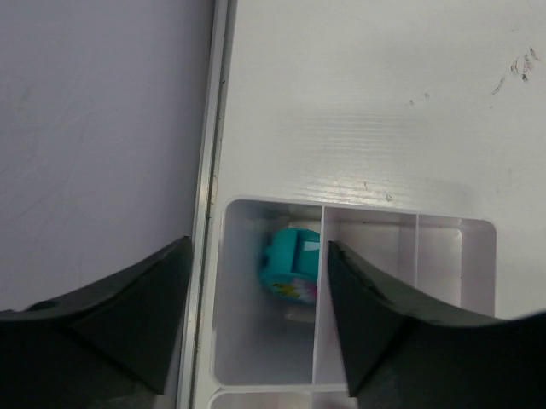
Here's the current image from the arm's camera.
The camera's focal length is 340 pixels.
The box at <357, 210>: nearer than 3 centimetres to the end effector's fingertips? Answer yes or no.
No.
